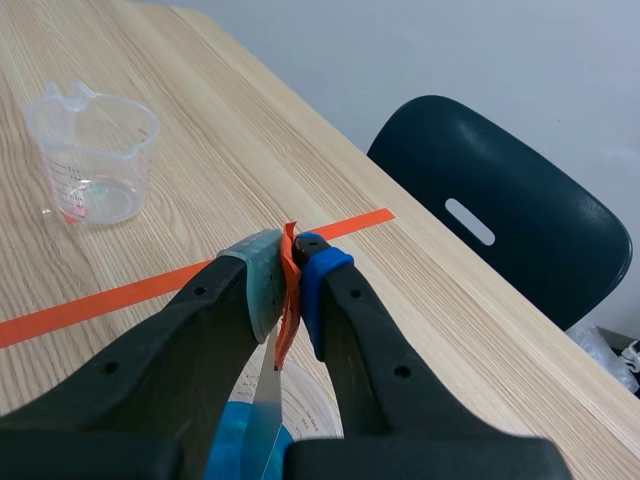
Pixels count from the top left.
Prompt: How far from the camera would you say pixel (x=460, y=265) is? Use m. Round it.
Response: Pixel (x=460, y=265) sits about 0.47 metres away.

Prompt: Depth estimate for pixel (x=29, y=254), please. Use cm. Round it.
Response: Estimated at 30 centimetres.

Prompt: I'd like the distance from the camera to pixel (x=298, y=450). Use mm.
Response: Maybe 44 millimetres.

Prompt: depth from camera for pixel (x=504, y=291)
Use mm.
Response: 458 millimetres, roughly.

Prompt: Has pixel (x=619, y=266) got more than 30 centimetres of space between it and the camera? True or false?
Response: True.

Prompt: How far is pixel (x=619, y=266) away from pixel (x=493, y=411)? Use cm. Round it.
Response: Straight line: 32 centimetres.

